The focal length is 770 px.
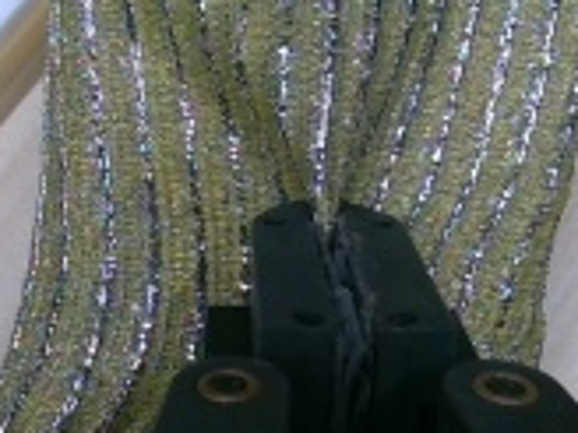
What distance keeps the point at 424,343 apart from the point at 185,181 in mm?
58

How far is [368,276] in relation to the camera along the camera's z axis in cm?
9.0

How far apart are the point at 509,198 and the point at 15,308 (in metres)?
0.111

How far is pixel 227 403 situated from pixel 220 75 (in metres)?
0.069

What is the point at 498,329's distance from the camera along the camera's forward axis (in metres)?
0.121

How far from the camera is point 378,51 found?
124 millimetres

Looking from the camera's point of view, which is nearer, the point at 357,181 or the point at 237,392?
the point at 237,392

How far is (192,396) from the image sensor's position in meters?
0.071

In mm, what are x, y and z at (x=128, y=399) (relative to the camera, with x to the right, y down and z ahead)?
(-25, 28, 117)

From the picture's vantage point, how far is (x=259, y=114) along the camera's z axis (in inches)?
4.88

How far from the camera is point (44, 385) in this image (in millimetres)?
120

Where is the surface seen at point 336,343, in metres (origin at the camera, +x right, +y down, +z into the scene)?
(0.005, 0.013, 0.081)

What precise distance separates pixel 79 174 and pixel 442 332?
0.237 feet

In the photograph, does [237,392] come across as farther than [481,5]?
No

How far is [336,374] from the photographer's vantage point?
0.272ft

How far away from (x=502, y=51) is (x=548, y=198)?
2.5 cm

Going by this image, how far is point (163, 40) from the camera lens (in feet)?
0.418

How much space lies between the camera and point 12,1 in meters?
0.175

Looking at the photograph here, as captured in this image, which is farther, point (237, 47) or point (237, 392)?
point (237, 47)

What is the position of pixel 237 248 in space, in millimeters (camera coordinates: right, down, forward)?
(-8, 5, 122)
